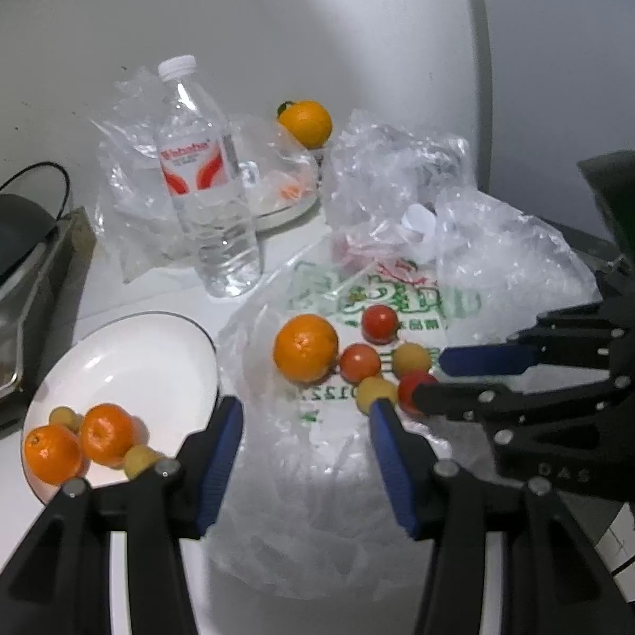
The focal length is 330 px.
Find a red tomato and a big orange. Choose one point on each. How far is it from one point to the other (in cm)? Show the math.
Red tomato: at (360, 361), depth ≈ 20.0 cm
Big orange: at (306, 342), depth ≈ 19.8 cm
Gap across the image ≈ 3.5 cm
Depth gap = 20.0 − 19.8 = 0.2 cm
Straight-line distance = √(gap across the image² + depth gap²) = √(3.5² + 0.2²) = 3.5 cm
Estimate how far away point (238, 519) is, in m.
0.149
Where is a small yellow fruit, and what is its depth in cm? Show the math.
Location: (372, 388)
Edges: (355, 400), (395, 386)
Size in pixels = √((395 − 355)² + (400 − 386)²) = 42 px
Real size ≈ 2.5 cm
Depth = focal length × real size ÷ size in pixels = 330 × 2.5 ÷ 42 = 19.6 cm
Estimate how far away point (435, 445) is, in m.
0.172
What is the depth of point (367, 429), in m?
0.188
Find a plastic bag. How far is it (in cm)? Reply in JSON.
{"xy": [380, 169], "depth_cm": 26.3}
